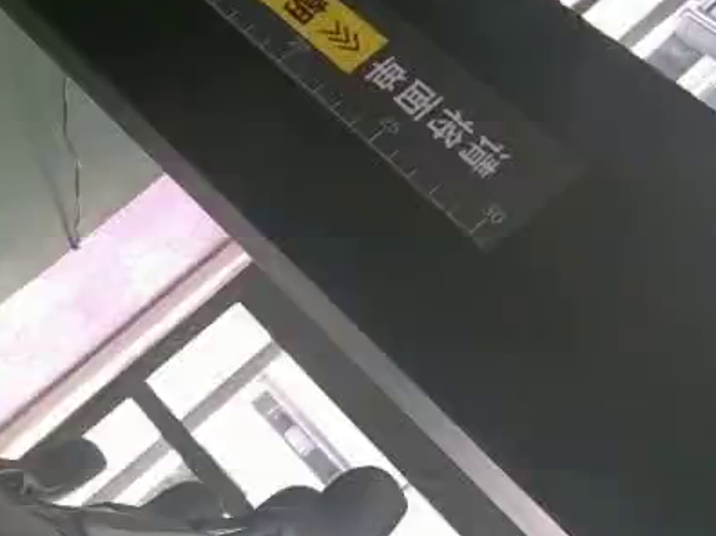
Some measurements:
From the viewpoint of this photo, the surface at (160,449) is 2.85 m away.
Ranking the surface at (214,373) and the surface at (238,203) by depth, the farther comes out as the surface at (214,373).
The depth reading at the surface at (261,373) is 2.92 m.
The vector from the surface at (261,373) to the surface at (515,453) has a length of 2.72 m.
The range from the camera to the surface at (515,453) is 0.25 m.
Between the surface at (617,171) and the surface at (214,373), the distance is 2.74 m.
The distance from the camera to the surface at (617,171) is 0.29 m.
